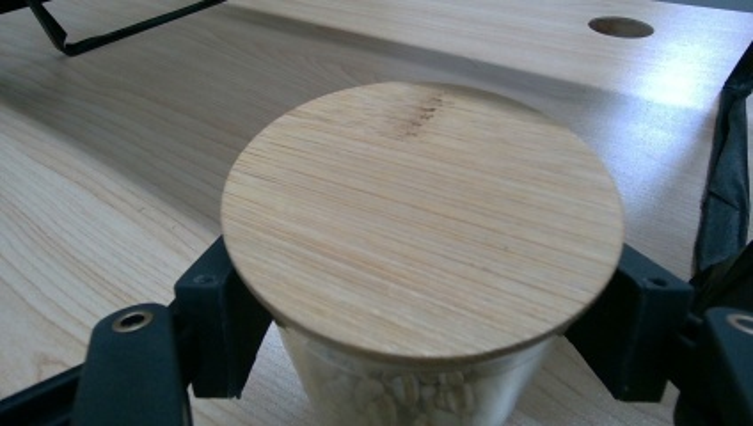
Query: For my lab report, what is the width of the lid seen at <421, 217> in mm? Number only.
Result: 55
